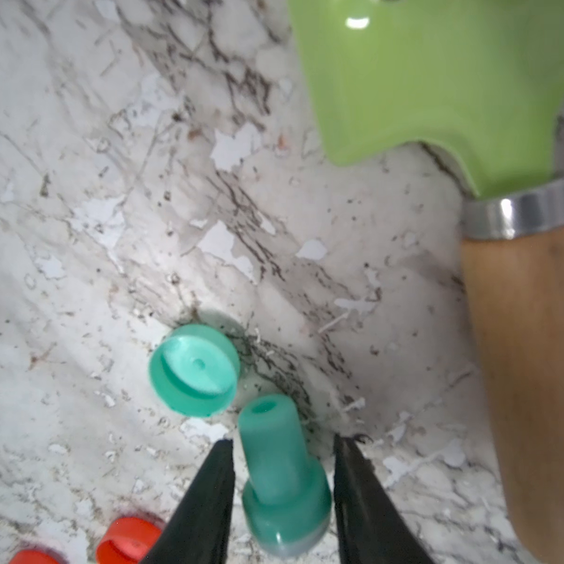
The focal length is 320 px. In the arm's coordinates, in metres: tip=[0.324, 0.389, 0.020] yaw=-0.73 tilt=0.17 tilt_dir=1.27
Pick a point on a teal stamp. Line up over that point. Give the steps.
Teal stamp: pixel (278, 468)
Going straight down, the gripper lands at: (277, 460)
Gap right in the picture ~ 0.001 m
Gap up in the picture ~ 0.006 m (as if seen from straight overhead; perspective puts the point's pixel below the landing spot)
Picture right, in the arm's axes = (cos(yaw), sin(yaw)) = (cos(-0.73), sin(-0.73)) = (0.745, -0.667)
Picture up, in the arm's axes = (-sin(yaw), cos(yaw)) = (0.667, 0.745)
Move = gap right * picture right + gap up * picture up = 0.001 * (0.745, -0.667) + 0.006 * (0.667, 0.745) = (0.005, 0.004) m
Goal = tip + move = (0.324, 0.389) + (0.005, 0.004) = (0.329, 0.393) m
Distance to move = sqrt(0.005**2 + 0.004**2) = 0.006 m
Lined up already (within 0.02 m)? 0.006 < 0.02, so yes
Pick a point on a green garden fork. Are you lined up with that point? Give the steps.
Green garden fork: pixel (481, 73)
Going straight down, the gripper lands at: (277, 460)
Gap right in the picture ~ 0.040 m
Gap up in the picture ~ 0.095 m
Picture right, in the arm's axes = (cos(yaw), sin(yaw)) = (cos(-0.73), sin(-0.73)) = (0.745, -0.667)
Picture up, in the arm's axes = (-sin(yaw), cos(yaw)) = (0.667, 0.745)
Move = gap right * picture right + gap up * picture up = 0.040 * (0.745, -0.667) + 0.095 * (0.667, 0.745) = (0.093, 0.044) m
Goal = tip + move = (0.324, 0.389) + (0.093, 0.044) = (0.417, 0.433) m
Distance to move = sqrt(0.093**2 + 0.044**2) = 0.103 m
Lined up (within 0.02 m)? 0.103 >= 0.02, so no
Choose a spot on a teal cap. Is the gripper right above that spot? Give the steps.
Teal cap: pixel (195, 370)
Going straight down, the gripper lands at: (277, 460)
Gap right in the picture ~ -0.026 m
Gap up in the picture ~ 0.022 m
Picture right, in the arm's axes = (cos(yaw), sin(yaw)) = (cos(-0.73), sin(-0.73)) = (0.745, -0.667)
Picture up, in the arm's axes = (-sin(yaw), cos(yaw)) = (0.667, 0.745)
Move = gap right * picture right + gap up * picture up = -0.026 * (0.745, -0.667) + 0.022 * (0.667, 0.745) = (-0.005, 0.034) m
Goal = tip + move = (0.324, 0.389) + (-0.005, 0.034) = (0.319, 0.423) m
Distance to move = sqrt((-0.005)**2 + 0.034**2) = 0.034 m
Lined up (within 0.02 m)? 0.034 >= 0.02, so no
